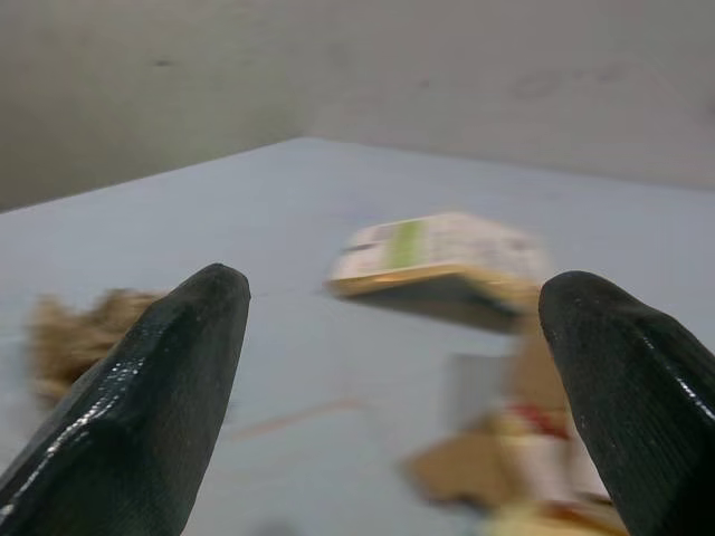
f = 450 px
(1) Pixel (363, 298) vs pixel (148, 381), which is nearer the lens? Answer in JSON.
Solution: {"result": "pixel (148, 381)"}
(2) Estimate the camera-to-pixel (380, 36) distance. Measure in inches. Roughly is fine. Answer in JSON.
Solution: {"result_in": 32}
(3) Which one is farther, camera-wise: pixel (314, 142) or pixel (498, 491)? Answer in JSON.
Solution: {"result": "pixel (314, 142)"}
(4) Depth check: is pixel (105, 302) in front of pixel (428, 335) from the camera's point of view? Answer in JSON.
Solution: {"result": true}
